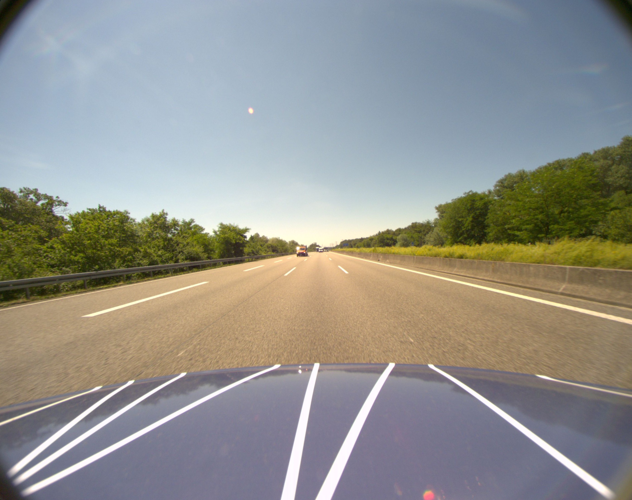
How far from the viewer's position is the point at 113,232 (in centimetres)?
1672

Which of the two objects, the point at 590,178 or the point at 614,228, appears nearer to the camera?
the point at 590,178

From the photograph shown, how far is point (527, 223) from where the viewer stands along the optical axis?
32.5 m

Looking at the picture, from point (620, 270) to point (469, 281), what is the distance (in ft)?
15.4

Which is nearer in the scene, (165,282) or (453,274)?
(453,274)

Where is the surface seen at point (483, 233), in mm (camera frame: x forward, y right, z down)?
(43621, 32722, -3779)

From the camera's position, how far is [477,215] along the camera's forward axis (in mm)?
44658

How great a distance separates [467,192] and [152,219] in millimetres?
57110

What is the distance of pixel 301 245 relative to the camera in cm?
5374

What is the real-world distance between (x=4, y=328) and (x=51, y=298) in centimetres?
448

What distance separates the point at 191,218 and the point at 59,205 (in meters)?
35.1

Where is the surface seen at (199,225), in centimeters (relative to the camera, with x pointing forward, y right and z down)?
(3122, -1660, -383)

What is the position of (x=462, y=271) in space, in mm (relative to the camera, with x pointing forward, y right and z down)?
(10893, 7131, 921)

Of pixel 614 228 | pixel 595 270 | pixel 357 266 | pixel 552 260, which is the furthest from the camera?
pixel 614 228

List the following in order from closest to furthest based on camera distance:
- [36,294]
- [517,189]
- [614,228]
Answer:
[36,294] → [517,189] → [614,228]

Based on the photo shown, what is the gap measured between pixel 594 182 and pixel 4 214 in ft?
249

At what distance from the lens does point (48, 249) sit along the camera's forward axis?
14.3 meters

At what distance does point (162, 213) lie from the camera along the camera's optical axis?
2553 centimetres

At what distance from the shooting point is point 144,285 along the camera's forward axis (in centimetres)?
1184

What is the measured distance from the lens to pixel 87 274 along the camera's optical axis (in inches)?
479

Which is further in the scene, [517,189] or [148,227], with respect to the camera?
[517,189]

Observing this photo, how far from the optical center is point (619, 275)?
17.8 ft

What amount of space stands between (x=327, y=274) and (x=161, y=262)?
45.6ft
